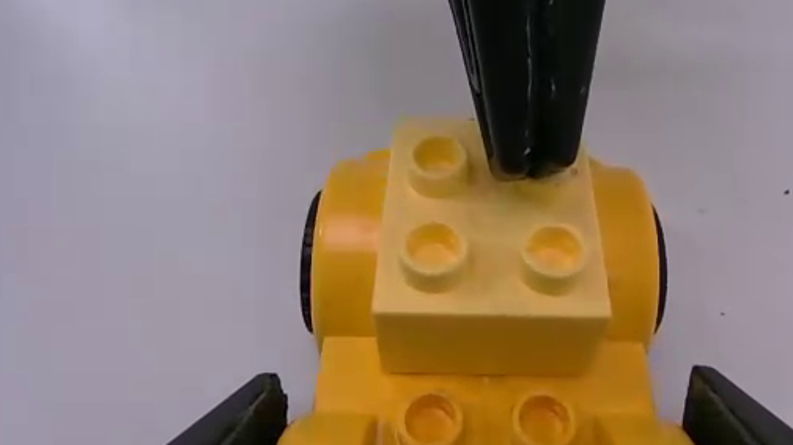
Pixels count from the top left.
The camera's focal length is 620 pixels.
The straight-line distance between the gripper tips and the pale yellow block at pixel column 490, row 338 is 1.4 cm.
